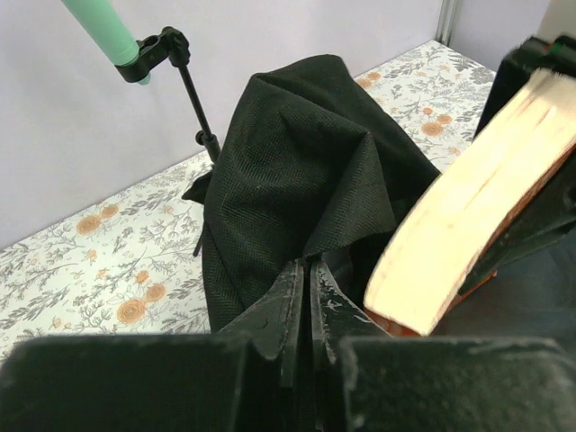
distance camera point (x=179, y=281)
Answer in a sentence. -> The depth of point (x=179, y=281) is 23.3 inches.
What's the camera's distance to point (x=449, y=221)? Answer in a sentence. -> The estimated depth of point (x=449, y=221) from the camera is 5.4 inches.
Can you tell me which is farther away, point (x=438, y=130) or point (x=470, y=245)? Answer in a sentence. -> Measured from the camera, the farther of point (x=438, y=130) and point (x=470, y=245) is point (x=438, y=130).
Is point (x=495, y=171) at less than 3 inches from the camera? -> No
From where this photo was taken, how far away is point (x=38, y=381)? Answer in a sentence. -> Point (x=38, y=381) lies at roughly 1.3 inches from the camera.
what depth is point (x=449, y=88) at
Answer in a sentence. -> The camera depth at point (x=449, y=88) is 31.6 inches.
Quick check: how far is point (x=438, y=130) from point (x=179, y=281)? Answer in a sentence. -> The vector from point (x=438, y=130) to point (x=179, y=281) has a length of 21.3 inches.
